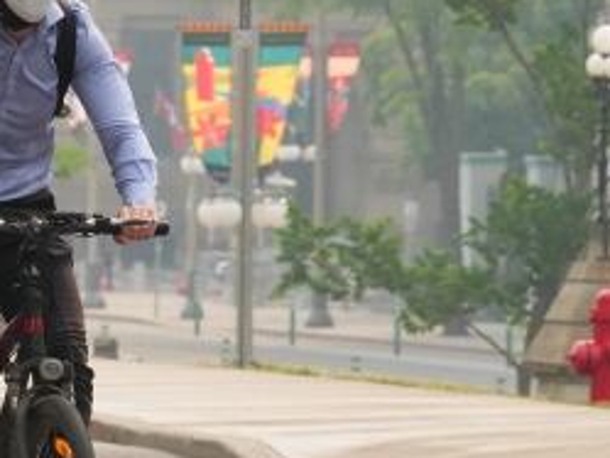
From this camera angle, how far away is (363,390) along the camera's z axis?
28.5 m

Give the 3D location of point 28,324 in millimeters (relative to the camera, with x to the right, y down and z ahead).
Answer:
(-742, 257, 12023)

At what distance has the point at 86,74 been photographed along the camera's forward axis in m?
12.5

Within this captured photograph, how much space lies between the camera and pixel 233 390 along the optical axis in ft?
92.7

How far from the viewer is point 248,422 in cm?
2502

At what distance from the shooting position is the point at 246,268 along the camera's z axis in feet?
138

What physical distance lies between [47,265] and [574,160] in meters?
39.1

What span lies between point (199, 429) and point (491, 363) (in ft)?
166

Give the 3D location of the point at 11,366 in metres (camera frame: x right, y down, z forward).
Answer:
(-0.80, 0.37, 12.18)

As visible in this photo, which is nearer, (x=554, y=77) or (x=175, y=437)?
(x=175, y=437)

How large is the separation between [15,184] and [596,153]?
38023 millimetres

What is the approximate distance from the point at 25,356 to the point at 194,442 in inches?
445

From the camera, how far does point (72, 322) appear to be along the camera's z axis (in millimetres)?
12004

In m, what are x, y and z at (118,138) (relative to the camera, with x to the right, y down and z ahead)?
(-0.52, -0.25, 12.48)

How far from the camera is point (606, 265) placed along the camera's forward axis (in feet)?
127

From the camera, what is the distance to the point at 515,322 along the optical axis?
170 feet

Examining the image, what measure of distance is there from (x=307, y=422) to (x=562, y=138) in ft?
85.3

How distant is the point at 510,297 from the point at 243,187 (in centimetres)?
895

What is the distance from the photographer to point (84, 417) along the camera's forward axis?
12.0 metres
